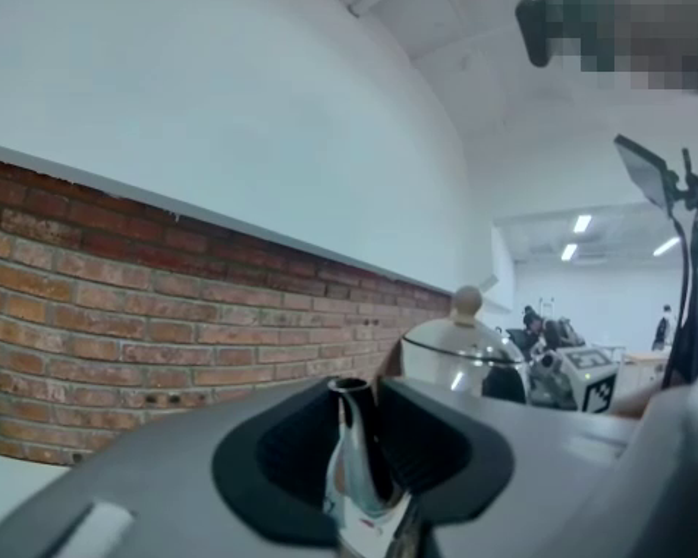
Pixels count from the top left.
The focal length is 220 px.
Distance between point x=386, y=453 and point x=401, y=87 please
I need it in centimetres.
152.0 cm
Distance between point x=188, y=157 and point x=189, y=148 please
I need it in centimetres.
2.0 cm
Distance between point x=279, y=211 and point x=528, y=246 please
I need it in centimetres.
685.4 cm
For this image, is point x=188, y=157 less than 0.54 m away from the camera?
yes
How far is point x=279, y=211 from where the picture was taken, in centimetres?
50.7 cm
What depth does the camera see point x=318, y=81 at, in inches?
23.0 in
